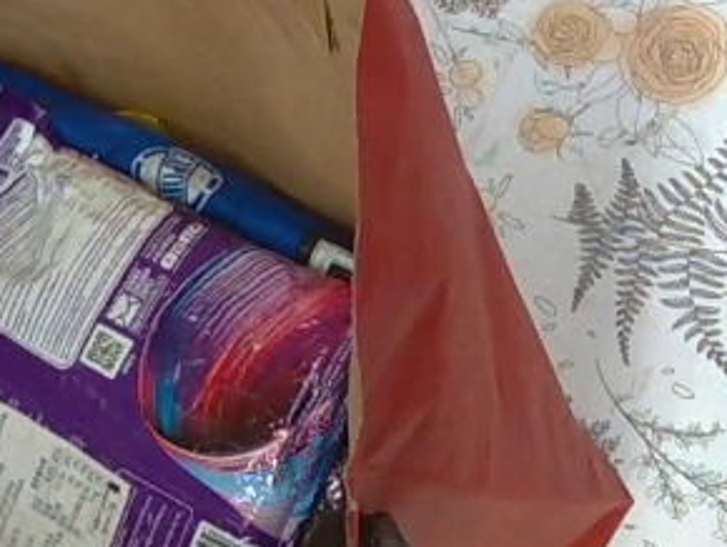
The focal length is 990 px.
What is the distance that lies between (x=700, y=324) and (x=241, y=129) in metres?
0.188

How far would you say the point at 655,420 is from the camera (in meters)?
0.360

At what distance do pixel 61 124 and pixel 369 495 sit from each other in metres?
0.202

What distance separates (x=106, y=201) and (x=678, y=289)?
0.211 m

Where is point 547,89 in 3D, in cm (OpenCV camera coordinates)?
(7.1, -7.0, 39.4)

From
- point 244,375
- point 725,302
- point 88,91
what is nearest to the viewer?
point 244,375

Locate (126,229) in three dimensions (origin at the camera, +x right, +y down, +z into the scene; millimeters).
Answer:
(-65, -11, 274)

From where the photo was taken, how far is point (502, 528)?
0.651 feet

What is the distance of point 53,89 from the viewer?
1.044ft

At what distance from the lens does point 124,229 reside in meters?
0.274

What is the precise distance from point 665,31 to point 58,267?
0.248 meters

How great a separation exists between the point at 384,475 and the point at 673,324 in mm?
246

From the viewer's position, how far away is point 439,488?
16.7cm

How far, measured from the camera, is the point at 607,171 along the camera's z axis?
383mm

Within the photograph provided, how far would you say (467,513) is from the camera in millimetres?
180

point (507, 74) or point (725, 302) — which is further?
point (507, 74)

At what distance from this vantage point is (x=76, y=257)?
27.3cm

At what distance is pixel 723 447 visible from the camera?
0.354 meters

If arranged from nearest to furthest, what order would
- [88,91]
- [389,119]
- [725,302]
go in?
[389,119] < [88,91] < [725,302]

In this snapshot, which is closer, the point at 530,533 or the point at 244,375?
the point at 530,533

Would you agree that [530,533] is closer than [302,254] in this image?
Yes

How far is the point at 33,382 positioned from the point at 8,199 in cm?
5.5

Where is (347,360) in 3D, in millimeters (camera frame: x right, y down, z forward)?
(-4, 23, 260)
